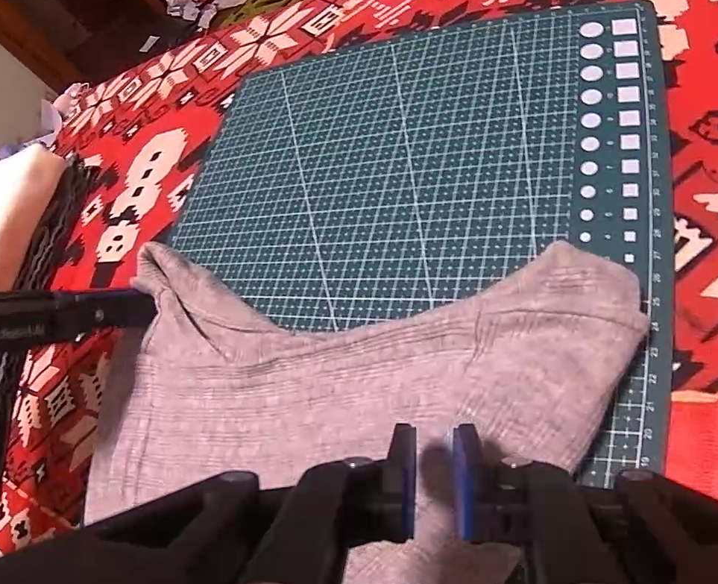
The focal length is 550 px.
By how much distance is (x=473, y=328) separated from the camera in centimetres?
19.6

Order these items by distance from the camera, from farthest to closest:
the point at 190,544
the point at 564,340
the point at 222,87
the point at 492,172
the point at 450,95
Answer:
the point at 222,87 > the point at 450,95 > the point at 492,172 > the point at 564,340 > the point at 190,544

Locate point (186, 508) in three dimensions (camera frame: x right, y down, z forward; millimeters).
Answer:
(-27, 32, 77)

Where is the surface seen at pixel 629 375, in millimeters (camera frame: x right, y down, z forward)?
(95, 30, 177)

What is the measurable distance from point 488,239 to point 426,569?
139 mm

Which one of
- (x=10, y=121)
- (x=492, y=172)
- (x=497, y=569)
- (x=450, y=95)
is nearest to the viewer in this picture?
(x=497, y=569)

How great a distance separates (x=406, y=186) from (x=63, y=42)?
324.9 cm

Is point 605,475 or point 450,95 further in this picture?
point 450,95

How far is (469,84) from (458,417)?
190mm

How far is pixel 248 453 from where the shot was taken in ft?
0.738

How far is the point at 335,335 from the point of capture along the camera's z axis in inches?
9.02

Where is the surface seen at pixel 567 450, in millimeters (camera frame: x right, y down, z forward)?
(66, 51, 162)

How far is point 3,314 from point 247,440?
12.6 centimetres

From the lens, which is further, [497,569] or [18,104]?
[18,104]

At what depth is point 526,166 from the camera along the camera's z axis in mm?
242

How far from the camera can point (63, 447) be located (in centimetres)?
32.5

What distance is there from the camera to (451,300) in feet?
0.753

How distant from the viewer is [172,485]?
239mm

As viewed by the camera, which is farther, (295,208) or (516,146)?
(295,208)

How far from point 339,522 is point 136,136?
469mm

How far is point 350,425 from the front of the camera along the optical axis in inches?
7.94

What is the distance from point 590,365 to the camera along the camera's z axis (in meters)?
0.168

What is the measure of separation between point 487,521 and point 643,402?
4.42 inches
